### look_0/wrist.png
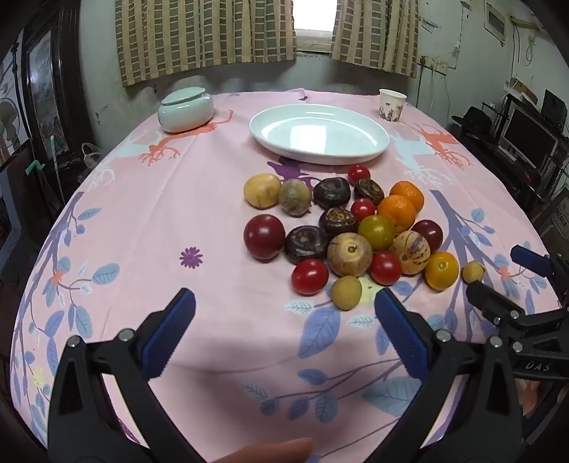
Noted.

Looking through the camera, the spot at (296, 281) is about 176 mm away.
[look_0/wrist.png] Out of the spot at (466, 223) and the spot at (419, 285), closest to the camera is the spot at (419, 285).
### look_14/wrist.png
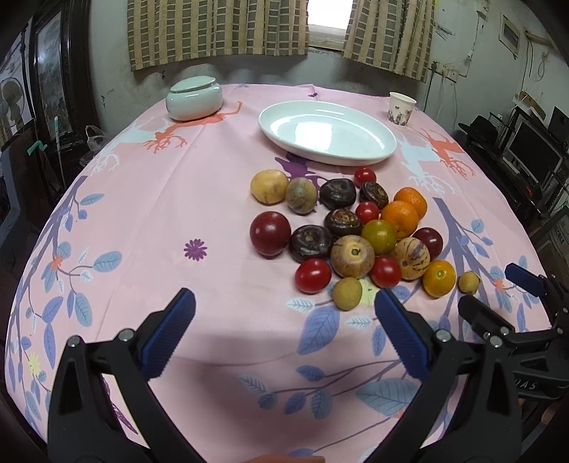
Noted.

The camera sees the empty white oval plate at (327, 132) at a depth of 387 mm.
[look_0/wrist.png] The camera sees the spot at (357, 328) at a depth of 162 mm.
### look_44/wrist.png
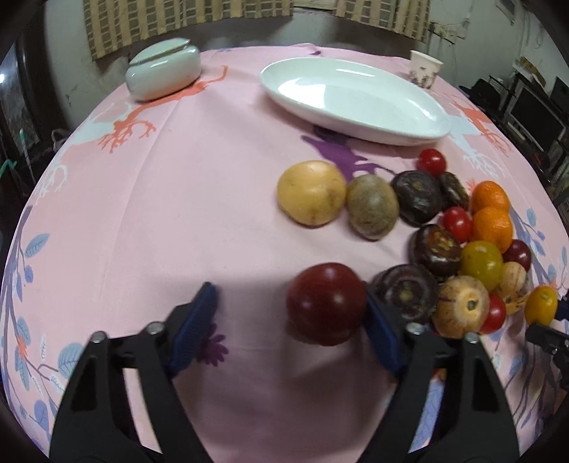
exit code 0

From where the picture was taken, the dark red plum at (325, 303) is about 89 mm away.
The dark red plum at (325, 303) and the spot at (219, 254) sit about 74 mm from each other.
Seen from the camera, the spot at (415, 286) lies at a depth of 103 mm.
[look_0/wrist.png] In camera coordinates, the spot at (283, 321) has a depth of 169 mm.
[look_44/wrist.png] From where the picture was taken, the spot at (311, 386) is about 92 mm away.
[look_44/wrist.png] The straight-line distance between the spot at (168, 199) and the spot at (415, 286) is 178 mm.
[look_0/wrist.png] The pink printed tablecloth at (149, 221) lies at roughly 239 mm from the camera.
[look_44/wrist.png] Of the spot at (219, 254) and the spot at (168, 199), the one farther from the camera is the spot at (168, 199).
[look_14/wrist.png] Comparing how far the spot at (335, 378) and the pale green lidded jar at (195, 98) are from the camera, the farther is the pale green lidded jar at (195, 98).
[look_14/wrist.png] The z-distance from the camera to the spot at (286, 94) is 534 mm.
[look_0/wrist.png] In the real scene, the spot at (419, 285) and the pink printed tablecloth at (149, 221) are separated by 320 mm, point to point.
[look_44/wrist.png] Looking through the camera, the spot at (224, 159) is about 174 mm away.
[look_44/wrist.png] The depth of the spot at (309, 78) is 274 mm.
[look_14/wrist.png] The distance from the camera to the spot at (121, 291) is 168 mm.
